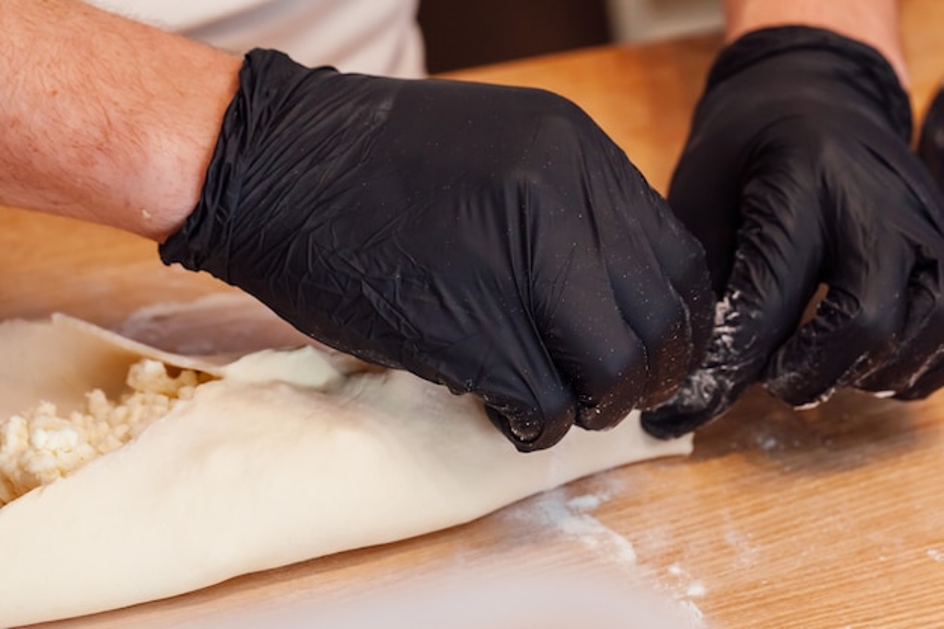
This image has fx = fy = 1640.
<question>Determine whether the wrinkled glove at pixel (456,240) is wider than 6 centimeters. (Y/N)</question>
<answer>Y.</answer>
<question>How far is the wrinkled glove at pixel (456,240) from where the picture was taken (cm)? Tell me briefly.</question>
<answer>Maybe 44.8 centimeters.</answer>
